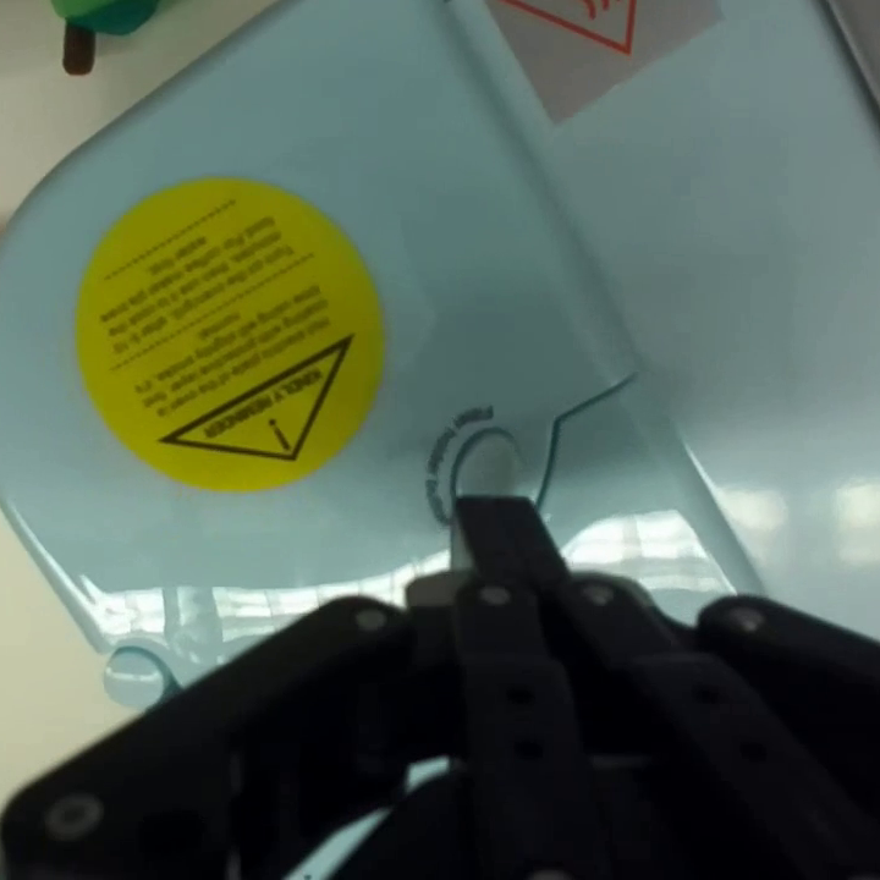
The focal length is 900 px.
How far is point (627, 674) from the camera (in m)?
0.10
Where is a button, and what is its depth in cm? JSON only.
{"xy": [489, 461], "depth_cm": 18.4}
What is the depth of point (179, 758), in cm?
9.5
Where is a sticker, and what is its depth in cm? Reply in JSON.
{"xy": [230, 333], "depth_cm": 18.4}
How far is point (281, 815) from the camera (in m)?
0.11
